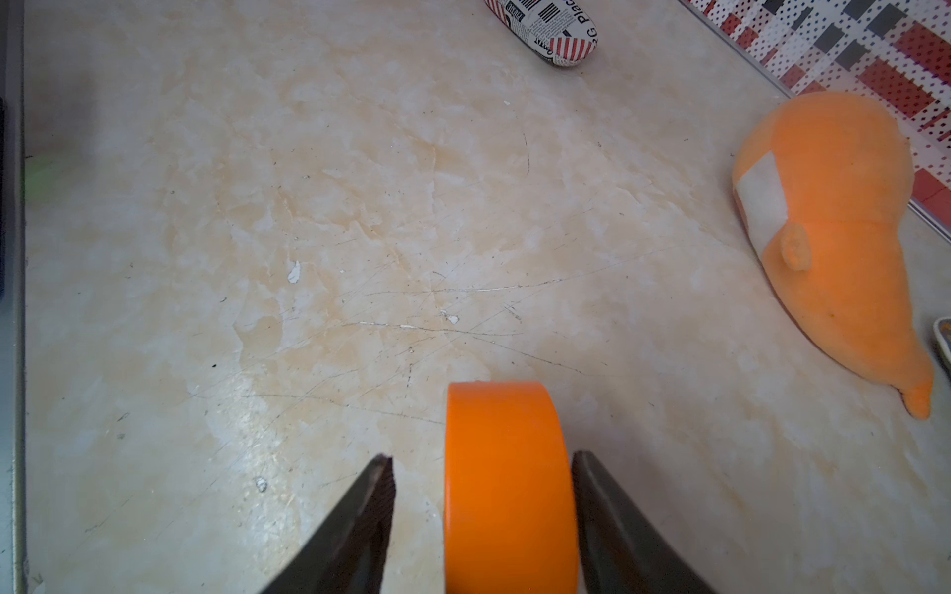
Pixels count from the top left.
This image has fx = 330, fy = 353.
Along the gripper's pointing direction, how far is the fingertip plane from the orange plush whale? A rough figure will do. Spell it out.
One hundred seventy-seven millimetres.
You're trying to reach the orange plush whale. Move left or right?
Right.
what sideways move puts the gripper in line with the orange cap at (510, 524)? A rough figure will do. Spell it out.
Seven millimetres right.
